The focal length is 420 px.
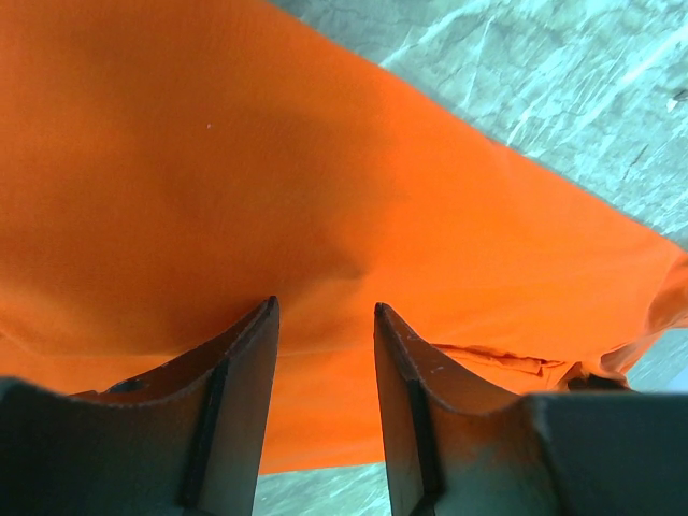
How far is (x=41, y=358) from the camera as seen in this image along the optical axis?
5.04 inches

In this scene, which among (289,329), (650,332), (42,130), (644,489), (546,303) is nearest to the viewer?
(644,489)

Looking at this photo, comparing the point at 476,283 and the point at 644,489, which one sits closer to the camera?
the point at 644,489

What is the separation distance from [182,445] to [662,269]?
1.190 ft

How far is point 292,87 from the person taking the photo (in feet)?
0.39

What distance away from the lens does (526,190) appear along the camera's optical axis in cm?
19.4

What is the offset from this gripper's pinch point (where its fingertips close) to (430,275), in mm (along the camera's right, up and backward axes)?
(46, 11, -41)

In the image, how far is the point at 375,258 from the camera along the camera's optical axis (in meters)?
0.17

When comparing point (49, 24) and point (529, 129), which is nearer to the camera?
point (49, 24)

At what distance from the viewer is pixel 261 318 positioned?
123 millimetres

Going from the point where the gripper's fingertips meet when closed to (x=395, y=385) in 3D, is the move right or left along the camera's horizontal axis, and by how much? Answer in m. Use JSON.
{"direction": "right", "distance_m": 0.017}

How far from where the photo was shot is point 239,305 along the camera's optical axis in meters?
0.15

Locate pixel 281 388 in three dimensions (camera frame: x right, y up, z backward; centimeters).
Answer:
(-2.7, -5.7, -18.8)

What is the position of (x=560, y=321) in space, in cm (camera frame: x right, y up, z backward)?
(14.5, -4.1, -27.8)

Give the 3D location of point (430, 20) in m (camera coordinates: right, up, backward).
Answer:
(0.028, 0.076, -0.132)

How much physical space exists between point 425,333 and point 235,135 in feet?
0.47

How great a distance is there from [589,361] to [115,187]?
35.6 cm

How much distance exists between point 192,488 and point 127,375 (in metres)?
0.09

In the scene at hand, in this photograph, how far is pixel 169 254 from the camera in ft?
0.42

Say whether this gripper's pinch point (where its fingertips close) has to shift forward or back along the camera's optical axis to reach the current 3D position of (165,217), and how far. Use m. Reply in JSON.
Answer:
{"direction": "back", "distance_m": 0.028}

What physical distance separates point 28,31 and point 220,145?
0.05m

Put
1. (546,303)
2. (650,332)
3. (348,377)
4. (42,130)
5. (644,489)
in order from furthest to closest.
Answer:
(650,332) > (546,303) > (348,377) > (42,130) > (644,489)

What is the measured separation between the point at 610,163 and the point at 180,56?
0.22 meters

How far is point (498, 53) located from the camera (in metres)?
0.15

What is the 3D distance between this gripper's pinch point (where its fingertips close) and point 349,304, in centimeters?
2.6

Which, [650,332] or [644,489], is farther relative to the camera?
[650,332]

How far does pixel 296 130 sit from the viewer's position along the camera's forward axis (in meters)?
0.12
